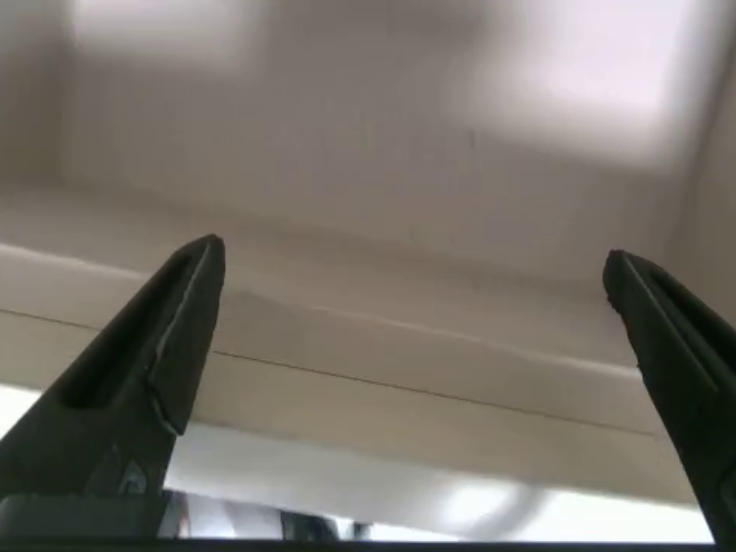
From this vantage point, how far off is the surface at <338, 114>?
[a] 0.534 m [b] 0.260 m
b
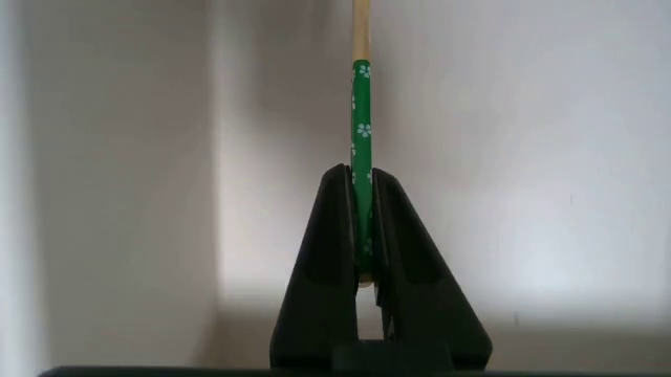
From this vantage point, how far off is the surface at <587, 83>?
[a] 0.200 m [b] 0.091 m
a
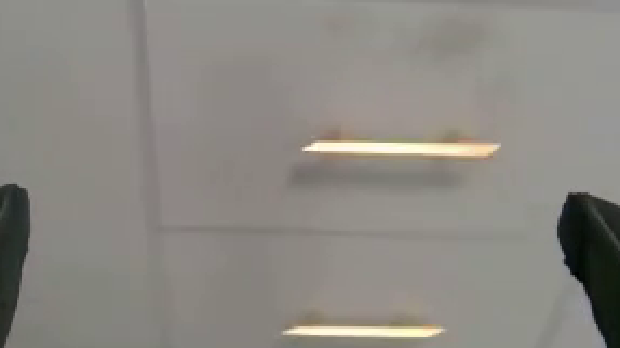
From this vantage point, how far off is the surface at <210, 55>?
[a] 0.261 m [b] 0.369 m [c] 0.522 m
c
